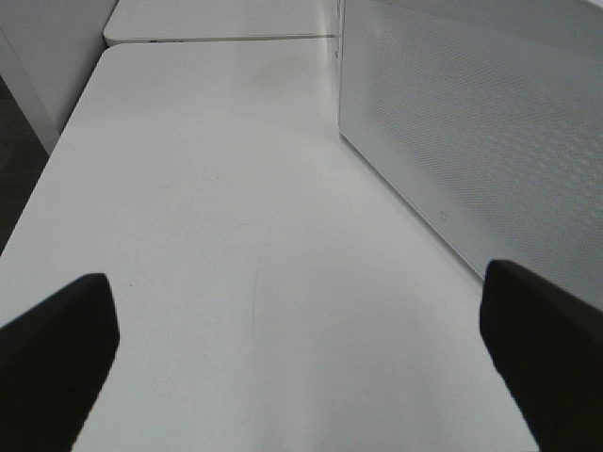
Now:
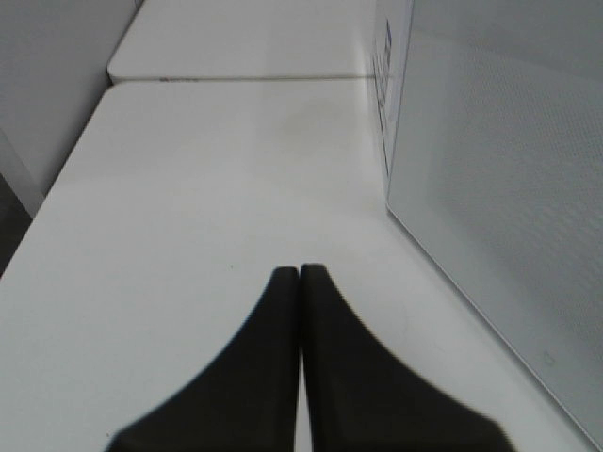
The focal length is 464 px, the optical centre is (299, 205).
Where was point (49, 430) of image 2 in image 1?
hidden
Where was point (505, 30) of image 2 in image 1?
out of view
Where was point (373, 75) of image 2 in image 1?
[332, 34]
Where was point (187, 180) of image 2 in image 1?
[179, 118]
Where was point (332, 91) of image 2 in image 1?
[297, 48]
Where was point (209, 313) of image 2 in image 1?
[202, 209]
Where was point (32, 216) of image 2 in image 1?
[49, 153]
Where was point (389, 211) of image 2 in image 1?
[341, 135]
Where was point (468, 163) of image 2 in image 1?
[387, 81]
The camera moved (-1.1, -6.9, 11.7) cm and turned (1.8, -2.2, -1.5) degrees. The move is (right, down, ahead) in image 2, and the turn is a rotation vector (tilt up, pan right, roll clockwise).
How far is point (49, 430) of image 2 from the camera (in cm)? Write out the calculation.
Match in image 1: hidden, so can't triangulate
Estimated depth ≈ 31.5 cm
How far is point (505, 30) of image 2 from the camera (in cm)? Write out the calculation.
Match in image 1: out of view, so can't triangulate
Estimated depth ≈ 23.5 cm
